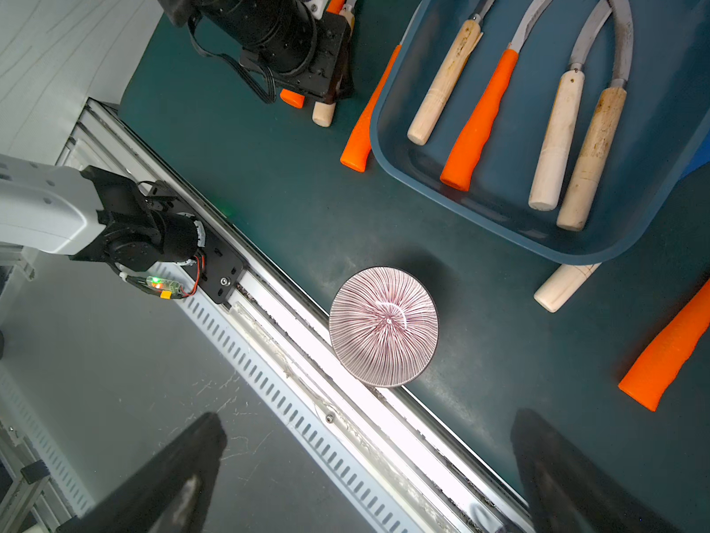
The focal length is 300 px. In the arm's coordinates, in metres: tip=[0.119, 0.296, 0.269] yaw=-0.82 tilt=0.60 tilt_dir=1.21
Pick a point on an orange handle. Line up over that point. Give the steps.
Orange handle: at (465, 154)
Where the gripper would land: (423, 331)
Gap right in the picture ≈ 0.044 m
Gap up in the picture ≈ 0.171 m
Picture right, in the arm's axes = (cos(yaw), sin(yaw)) = (cos(-0.82), sin(-0.82)) = (0.682, -0.731)
Picture up, in the arm's axes = (-sin(yaw), cos(yaw)) = (0.731, 0.682)
Move = gap right · picture right + gap up · picture up = 0.044 · (0.682, -0.731) + 0.171 · (0.731, 0.682) = (0.155, 0.084) m
Goal = tip + move = (0.119, 0.296) + (0.155, 0.084) = (0.274, 0.380) m
Length of the move = √(0.155² + 0.084²) = 0.176 m
Lined up before moving (within 0.02 m)? 0.176 ≥ 0.02, so no
